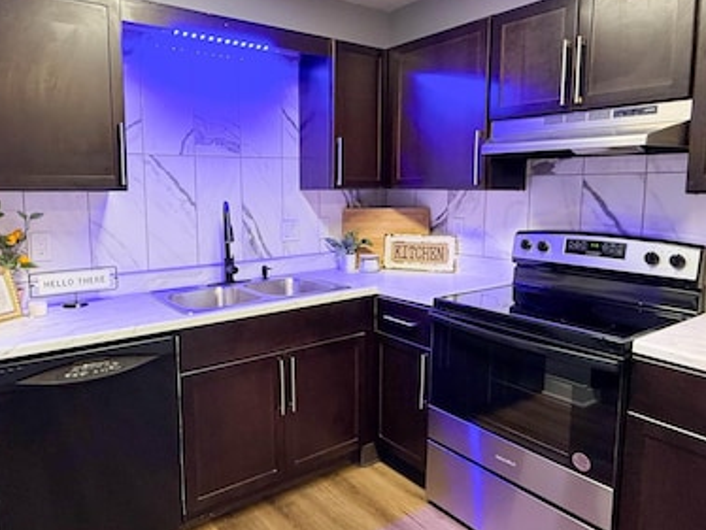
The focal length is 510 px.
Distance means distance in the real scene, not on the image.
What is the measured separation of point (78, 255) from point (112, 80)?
2.51ft

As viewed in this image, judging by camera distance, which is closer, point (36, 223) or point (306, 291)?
point (36, 223)

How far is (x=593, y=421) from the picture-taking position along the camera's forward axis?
1.73 meters

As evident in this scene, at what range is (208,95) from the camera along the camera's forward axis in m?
2.47

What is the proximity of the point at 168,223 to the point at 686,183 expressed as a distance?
2.11m

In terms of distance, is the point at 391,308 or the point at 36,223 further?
the point at 391,308

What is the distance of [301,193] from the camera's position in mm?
2869

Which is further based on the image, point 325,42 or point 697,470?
point 325,42

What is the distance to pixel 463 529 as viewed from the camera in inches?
85.6

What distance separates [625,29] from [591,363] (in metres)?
1.18

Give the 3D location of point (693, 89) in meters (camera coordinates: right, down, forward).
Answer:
(1.09, -0.57, 1.73)

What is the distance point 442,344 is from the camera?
2.17m

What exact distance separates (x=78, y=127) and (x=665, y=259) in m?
2.27

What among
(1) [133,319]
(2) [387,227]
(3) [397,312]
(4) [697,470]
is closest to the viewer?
(4) [697,470]

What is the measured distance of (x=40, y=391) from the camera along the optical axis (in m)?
1.58

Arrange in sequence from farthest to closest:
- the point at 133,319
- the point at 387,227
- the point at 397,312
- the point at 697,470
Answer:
the point at 387,227
the point at 397,312
the point at 133,319
the point at 697,470

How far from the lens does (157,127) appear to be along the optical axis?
2314mm

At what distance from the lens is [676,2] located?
1.74m

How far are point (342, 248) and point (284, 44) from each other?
1.12m

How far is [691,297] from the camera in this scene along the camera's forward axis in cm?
200

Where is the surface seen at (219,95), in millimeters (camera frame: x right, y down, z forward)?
(-677, -858, 2512)

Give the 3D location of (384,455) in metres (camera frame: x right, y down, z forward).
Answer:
(0.14, 0.94, 2.62)

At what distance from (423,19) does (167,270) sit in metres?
1.95
